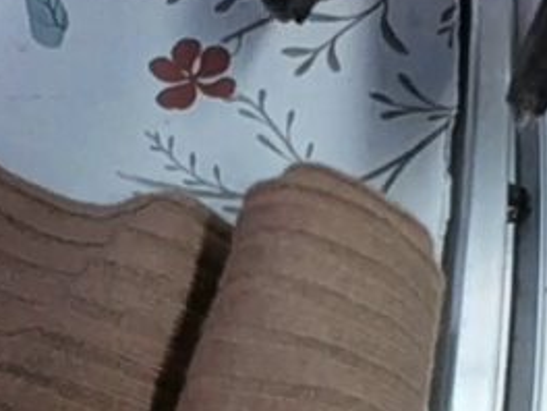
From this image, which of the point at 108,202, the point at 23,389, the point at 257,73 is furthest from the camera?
the point at 257,73

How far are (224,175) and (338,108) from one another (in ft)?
0.097

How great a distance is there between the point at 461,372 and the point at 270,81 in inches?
2.76

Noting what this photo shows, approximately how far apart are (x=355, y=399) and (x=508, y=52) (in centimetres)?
11.1

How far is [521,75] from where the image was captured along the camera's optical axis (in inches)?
4.01

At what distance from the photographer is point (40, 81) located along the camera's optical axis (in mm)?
137

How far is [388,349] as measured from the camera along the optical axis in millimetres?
92

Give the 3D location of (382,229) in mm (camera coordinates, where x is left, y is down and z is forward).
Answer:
(-15, 3, 98)

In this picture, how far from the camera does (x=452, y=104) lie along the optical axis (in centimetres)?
15.3

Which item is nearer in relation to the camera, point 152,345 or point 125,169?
point 152,345

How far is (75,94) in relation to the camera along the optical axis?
13.7 centimetres

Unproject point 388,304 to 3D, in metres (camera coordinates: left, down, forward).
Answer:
(-0.016, 0.013, 0.095)

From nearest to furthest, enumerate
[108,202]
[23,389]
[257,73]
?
[23,389] < [108,202] < [257,73]

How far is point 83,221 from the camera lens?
11.9 centimetres

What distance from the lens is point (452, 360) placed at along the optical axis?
12.6 centimetres

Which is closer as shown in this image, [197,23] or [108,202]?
[108,202]

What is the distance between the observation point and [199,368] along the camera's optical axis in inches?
3.53

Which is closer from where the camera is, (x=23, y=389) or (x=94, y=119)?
(x=23, y=389)

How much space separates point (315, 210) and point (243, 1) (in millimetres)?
76

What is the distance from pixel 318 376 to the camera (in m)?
0.086

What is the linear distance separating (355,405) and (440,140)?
78 millimetres

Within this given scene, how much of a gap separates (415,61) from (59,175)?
8.3 cm

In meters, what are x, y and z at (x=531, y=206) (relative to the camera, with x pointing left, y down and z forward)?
(-0.055, 0.000, 0.145)
